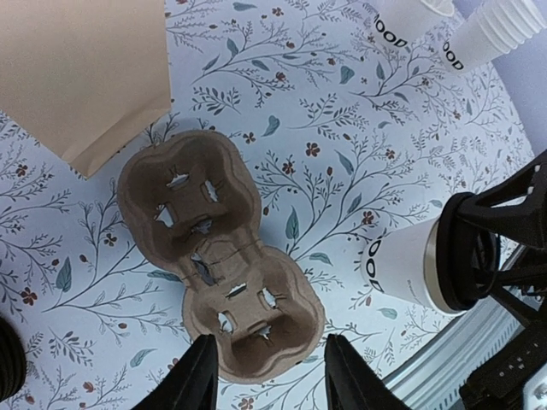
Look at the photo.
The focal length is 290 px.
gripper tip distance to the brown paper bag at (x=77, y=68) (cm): 17
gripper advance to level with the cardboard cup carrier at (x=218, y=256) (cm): 12
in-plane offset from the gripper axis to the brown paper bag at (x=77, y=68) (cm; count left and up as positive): (11, 10)
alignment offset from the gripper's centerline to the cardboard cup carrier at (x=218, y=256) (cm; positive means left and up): (4, -4)
